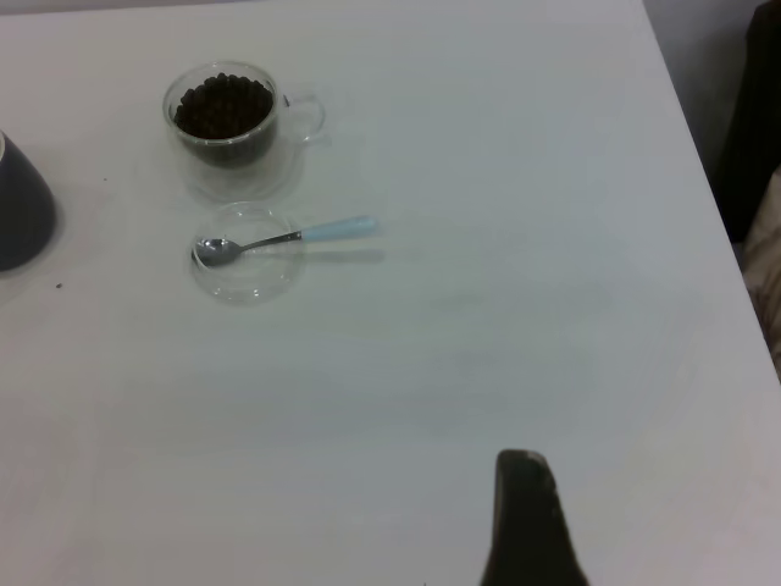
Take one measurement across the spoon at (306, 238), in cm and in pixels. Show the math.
Physical size ~ 14.1 cm
Edge pixels: (194, 255), (377, 228)
Apparent size = sqrt((377 - 194)**2 + (255 - 228)**2) = 185 px
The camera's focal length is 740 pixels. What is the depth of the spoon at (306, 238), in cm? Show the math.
Distance = focal length * physical size / apparent size = 740 * 14.1 / 185 = 56.4 cm
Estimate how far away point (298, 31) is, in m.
0.709
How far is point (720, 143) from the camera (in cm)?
95.1
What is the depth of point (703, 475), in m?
0.471
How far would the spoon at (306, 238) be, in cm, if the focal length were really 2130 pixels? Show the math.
Distance = focal length * physical size / apparent size = 2130 * 14.1 / 185 = 162.3 cm
